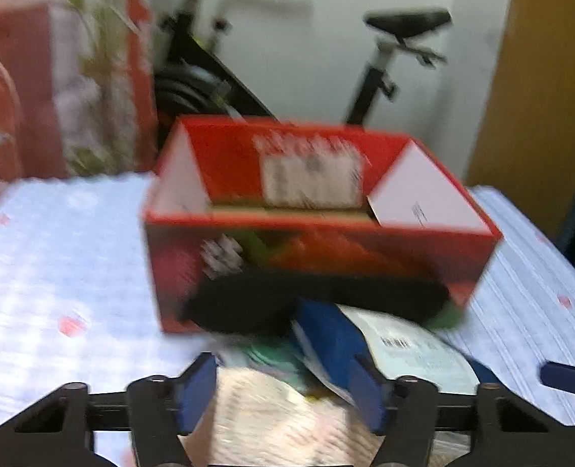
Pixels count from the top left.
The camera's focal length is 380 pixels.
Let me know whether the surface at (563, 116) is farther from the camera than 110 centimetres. No.
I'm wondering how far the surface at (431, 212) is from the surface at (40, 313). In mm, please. Somewhere around 432 millimetres.
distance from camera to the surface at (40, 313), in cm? 32.1 centimetres or so.
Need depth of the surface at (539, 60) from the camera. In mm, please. Looks like 593 millimetres.
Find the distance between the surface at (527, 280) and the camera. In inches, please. It's roughly 17.5 inches from the lens.
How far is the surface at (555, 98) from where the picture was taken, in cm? Approximately 62.6 centimetres.
